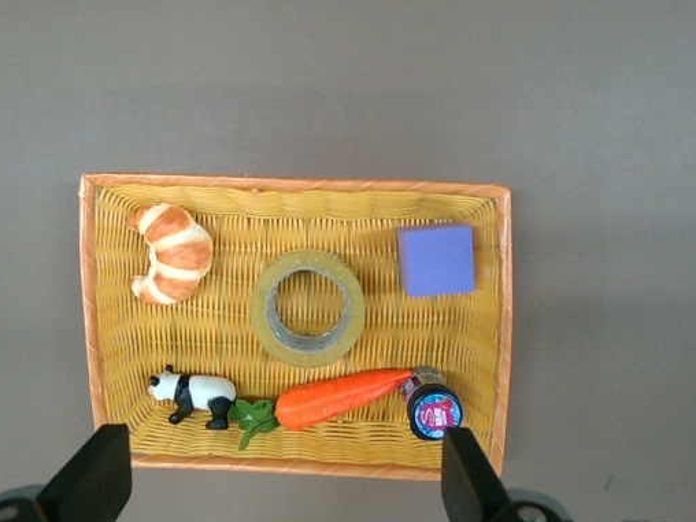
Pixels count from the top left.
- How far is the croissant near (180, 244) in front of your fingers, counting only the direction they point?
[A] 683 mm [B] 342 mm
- B
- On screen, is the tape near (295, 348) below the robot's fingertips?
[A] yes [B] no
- B
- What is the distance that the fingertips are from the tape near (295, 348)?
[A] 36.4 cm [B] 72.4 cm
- A
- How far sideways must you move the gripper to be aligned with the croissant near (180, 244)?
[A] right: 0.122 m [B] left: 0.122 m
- B
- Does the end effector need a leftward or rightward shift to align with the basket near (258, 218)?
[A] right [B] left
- B
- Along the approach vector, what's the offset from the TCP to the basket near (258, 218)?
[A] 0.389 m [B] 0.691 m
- A
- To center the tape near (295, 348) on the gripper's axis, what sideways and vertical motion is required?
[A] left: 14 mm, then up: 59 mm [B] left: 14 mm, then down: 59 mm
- B
